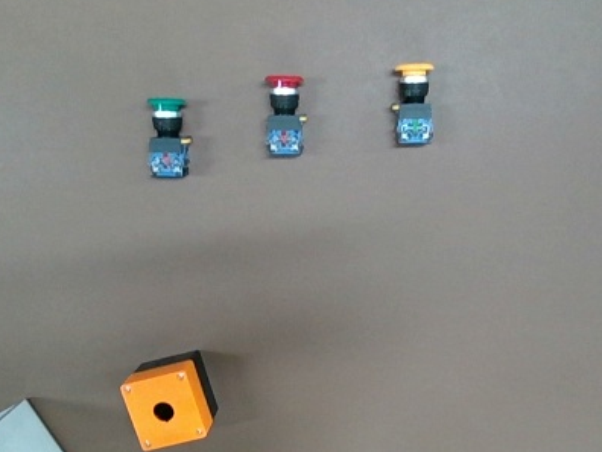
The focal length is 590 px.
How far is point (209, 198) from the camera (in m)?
0.625
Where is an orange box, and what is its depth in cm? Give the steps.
Position in the image: (172, 407)
Opposite edges: (130, 415), (211, 388)
Apparent size = √((211 - 130)² + (415 - 388)²) = 85 px
True size ≈ 8.7 cm
Depth = focal length · true size / apparent size = 590 · 8.7 / 85 = 60.4 cm
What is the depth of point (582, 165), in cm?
61.8
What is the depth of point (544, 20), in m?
0.586
